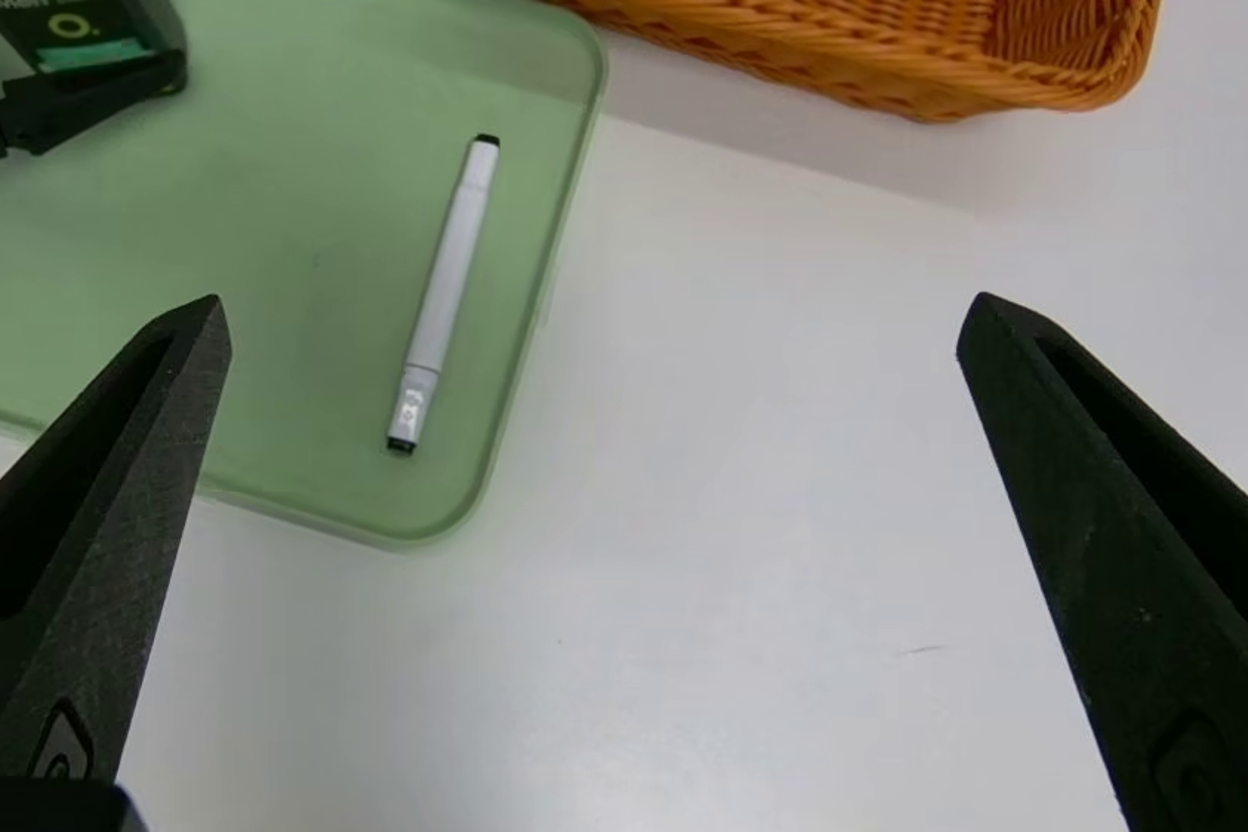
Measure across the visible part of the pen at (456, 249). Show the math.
Real size ≈ 15.2 cm
Edges: (399, 452), (488, 136)
Size in the image = √((488 - 399)² + (452 - 136)²) = 328 px
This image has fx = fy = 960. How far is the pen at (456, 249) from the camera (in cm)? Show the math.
Distance from the camera = focal length · real size / size in the image = 960 · 15.2 / 328 = 44.5 cm
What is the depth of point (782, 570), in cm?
41.4
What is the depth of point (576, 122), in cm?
46.6
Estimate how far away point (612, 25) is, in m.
0.48
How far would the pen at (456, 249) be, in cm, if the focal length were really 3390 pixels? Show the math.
Distance from the camera = focal length · real size / size in the image = 3390 · 15.2 / 328 = 157.1 cm
